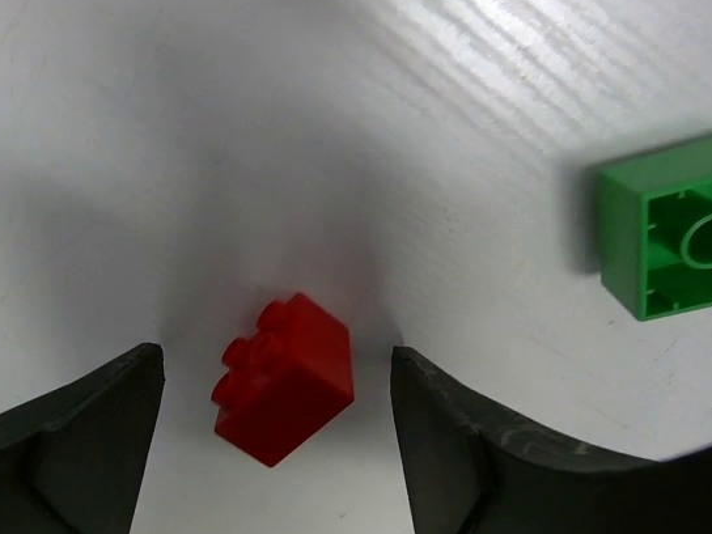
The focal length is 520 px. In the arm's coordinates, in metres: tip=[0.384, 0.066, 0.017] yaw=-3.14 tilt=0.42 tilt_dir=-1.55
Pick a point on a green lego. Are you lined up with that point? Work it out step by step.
Green lego: at (658, 200)
Where the gripper would land: (274, 358)
Gap right in the picture: about 0.087 m
Gap up in the picture: about 0.051 m
Picture right, in the arm's axes = (cos(yaw), sin(yaw)) = (cos(-3.14), sin(-3.14)) = (-1.000, -0.002)
Picture up, in the arm's axes = (-sin(yaw), cos(yaw)) = (0.002, -1.000)
Move = gap right * picture right + gap up * picture up = 0.087 * (-1.000, -0.002) + 0.051 * (0.002, -1.000) = (-0.087, -0.051) m
Target = tip + move = (0.384, 0.066) + (-0.087, -0.051) = (0.297, 0.015) m
Length of the move = sqrt((-0.087)^2 + (-0.051)^2) = 0.101 m
Lined up (within 0.02 m)? 0.101 >= 0.02, so no
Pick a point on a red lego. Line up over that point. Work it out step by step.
Red lego: at (285, 384)
Where the gripper would land: (274, 358)
Gap right in the picture: about 0.005 m
Gap up in the picture: about 0.010 m (as if seen from straight overhead; perspective puts the point's pixel below the landing spot)
Picture right, in the arm's axes = (cos(yaw), sin(yaw)) = (cos(-3.14), sin(-3.14)) = (-1.000, -0.002)
Picture up, in the arm's axes = (-sin(yaw), cos(yaw)) = (0.002, -1.000)
Move = gap right * picture right + gap up * picture up = 0.005 * (-1.000, -0.002) + 0.010 * (0.002, -1.000) = (-0.005, -0.010) m
Target = tip + move = (0.384, 0.066) + (-0.005, -0.010) = (0.379, 0.056) m
Length of the move = sqrt((-0.005)^2 + (-0.010)^2) = 0.011 m
Lined up before the move (within 0.02 m)? 0.011 < 0.02, so yes
